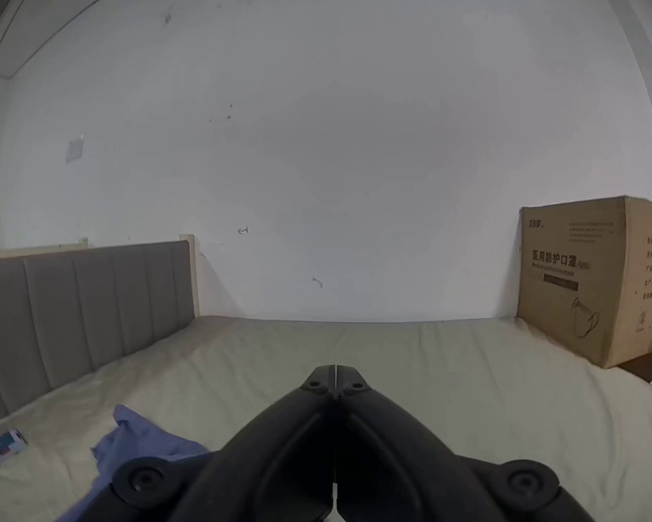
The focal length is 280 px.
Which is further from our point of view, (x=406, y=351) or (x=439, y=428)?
(x=406, y=351)

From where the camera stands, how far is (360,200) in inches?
44.33

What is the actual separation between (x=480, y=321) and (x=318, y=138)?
1.050 meters

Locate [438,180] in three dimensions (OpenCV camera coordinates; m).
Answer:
(0.474, -0.338, 1.076)

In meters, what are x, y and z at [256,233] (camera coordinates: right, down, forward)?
(-0.308, -0.120, 1.193)

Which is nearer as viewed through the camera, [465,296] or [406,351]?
[406,351]

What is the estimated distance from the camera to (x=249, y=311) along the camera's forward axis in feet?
4.047

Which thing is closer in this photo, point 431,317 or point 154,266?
point 154,266

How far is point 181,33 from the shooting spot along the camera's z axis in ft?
3.681

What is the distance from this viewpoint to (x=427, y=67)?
3.315 feet

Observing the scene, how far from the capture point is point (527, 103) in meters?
0.959

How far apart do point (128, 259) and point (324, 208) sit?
0.785 m

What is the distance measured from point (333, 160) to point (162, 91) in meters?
1.074

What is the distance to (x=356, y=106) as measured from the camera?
42.46 inches

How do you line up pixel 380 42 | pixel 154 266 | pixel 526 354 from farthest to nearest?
pixel 380 42, pixel 154 266, pixel 526 354

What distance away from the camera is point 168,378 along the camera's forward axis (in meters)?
0.632

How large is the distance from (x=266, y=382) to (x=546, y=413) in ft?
2.193

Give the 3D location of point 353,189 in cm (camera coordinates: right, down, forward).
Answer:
(11.6, -29.7, 112.4)

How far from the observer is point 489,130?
1012 mm

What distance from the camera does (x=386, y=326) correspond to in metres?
1.092

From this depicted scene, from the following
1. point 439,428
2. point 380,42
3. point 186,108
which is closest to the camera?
point 439,428

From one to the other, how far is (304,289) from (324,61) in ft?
3.483

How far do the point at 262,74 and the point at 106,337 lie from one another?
126.7cm
